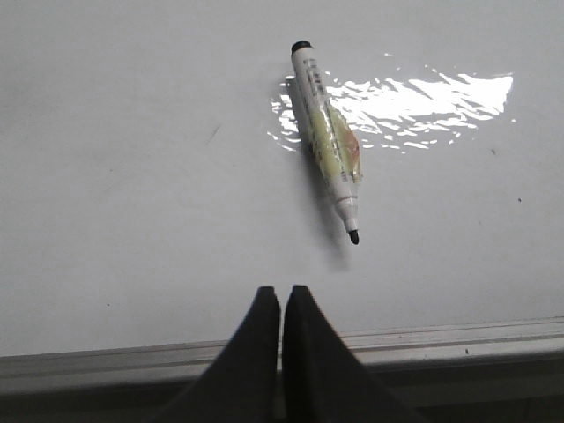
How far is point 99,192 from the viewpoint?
10.30 inches

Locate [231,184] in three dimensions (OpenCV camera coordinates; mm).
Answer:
(-31, -6, 266)

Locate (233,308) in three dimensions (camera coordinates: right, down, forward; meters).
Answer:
(-0.028, 0.064, 0.243)

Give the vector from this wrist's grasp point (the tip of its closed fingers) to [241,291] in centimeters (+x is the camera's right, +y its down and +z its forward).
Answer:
(-2.3, 2.2, 13.0)

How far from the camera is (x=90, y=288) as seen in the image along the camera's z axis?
243 millimetres

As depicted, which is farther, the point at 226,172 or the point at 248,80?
the point at 248,80

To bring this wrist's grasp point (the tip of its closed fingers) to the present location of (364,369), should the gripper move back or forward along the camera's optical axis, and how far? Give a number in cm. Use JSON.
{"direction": "back", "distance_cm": 4.1}

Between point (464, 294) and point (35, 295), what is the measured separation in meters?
0.240

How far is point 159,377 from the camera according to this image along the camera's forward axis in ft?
0.699

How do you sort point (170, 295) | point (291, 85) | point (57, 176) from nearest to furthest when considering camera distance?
point (170, 295) → point (57, 176) → point (291, 85)

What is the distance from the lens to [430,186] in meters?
0.270

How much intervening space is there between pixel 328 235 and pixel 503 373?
4.76 inches

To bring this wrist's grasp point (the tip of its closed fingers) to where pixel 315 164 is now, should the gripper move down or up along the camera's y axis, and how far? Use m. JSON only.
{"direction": "up", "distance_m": 0.052}

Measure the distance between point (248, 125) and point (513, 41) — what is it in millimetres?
194

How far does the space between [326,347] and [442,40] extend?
0.915 ft

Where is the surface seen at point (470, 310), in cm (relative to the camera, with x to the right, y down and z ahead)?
(10.6, 6.6, 24.8)

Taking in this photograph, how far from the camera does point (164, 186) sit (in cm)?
26.5

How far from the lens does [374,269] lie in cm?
25.3

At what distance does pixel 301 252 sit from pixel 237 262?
0.124ft

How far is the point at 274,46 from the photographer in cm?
29.8

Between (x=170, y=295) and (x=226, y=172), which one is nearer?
(x=170, y=295)

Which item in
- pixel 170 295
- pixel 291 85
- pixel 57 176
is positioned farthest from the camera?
pixel 291 85

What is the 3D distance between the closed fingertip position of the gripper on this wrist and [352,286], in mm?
140

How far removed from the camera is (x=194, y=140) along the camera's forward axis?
27.5cm

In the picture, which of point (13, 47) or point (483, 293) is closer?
point (483, 293)

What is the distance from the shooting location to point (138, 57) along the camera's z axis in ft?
0.958

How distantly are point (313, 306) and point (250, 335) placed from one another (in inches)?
0.71
